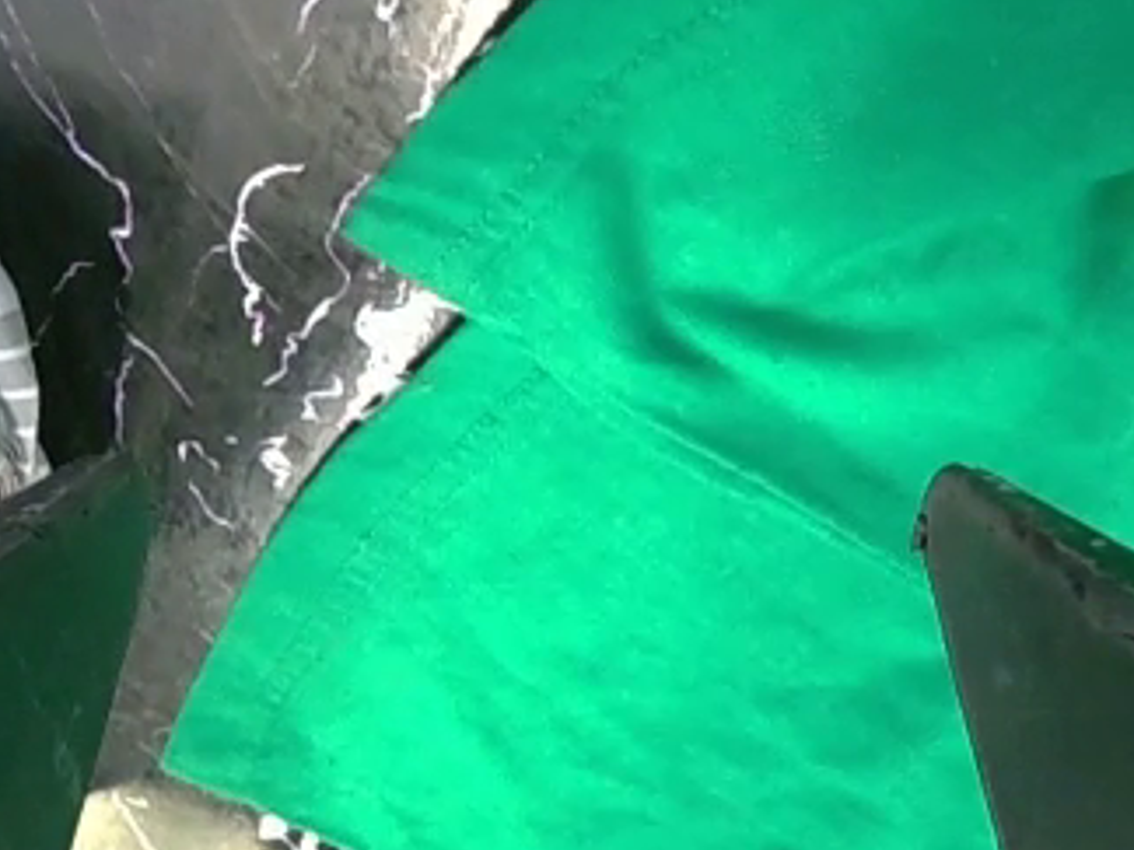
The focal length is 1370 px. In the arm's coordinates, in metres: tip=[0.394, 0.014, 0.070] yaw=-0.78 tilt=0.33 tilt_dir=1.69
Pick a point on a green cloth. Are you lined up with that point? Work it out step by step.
Green cloth: pixel (1058, 117)
Going straight down, the gripper lands at: (633, 241)
Error right in the picture ~ 0.050 m
Error up in the picture ~ 0.028 m
Picture right, in the arm's axes = (cos(yaw), sin(yaw)) = (cos(-0.78), sin(-0.78)) = (0.711, -0.703)
Picture up, in the arm's axes = (-sin(yaw), cos(yaw)) = (0.703, 0.711)
Move = error right * picture right + error up * picture up = 0.050 * (0.711, -0.703) + 0.028 * (0.703, 0.711) = (0.055, -0.015) m
Goal = tip + move = (0.394, 0.014) + (0.055, -0.015) = (0.449, -0.001) m
Length of the move = sqrt(0.055**2 + (-0.015)**2) = 0.057 m
Lined up (within 0.02 m)? 0.057 >= 0.02, so no
